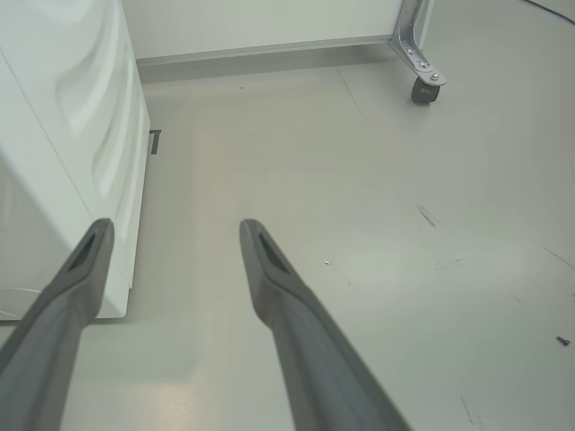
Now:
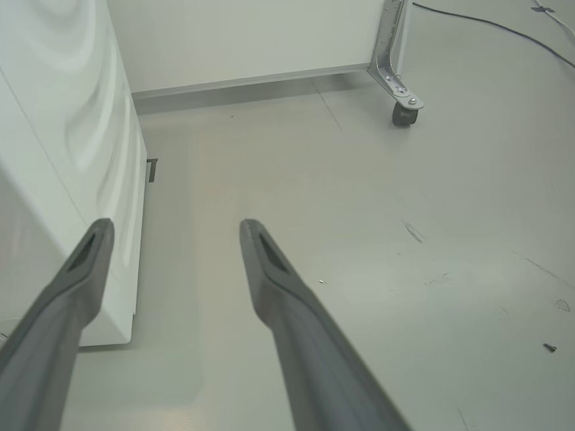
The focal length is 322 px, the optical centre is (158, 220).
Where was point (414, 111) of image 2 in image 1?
[435, 88]
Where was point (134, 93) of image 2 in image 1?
[139, 59]
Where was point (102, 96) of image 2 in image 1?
[102, 56]
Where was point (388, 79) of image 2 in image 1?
[410, 52]
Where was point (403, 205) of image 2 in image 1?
[417, 187]
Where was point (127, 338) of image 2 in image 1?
[122, 313]
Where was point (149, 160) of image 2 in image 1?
[152, 131]
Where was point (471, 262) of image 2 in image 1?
[485, 249]
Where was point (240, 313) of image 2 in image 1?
[240, 292]
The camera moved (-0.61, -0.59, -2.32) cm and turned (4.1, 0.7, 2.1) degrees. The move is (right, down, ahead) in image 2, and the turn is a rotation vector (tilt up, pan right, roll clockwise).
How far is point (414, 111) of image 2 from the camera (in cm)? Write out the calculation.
Match in image 1: (435, 88)
Lens distortion: too large to triangulate
Depth by eye ≈ 65.4 cm
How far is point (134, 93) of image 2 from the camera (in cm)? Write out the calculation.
Match in image 1: (139, 59)
Lens distortion: small
Corrected for the turn = (139, 59) rotated by (-4.1, -0.7, -2.1) degrees = (130, 88)
Shift in y = 88 - 93 = -5 px, too small to triangulate
Depth by eye ≈ 83.8 cm
